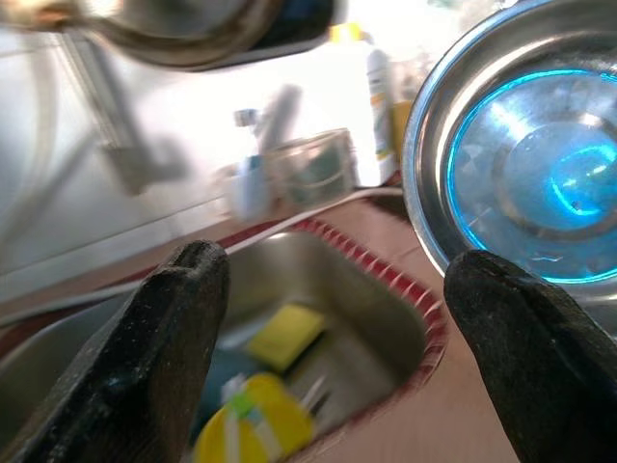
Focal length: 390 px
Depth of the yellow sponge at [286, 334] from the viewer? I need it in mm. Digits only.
533
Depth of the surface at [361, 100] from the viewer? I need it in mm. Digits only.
532
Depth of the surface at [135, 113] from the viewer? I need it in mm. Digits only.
497
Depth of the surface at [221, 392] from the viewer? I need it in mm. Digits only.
415
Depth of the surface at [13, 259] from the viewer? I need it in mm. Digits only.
487
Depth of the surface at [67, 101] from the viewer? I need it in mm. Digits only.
459
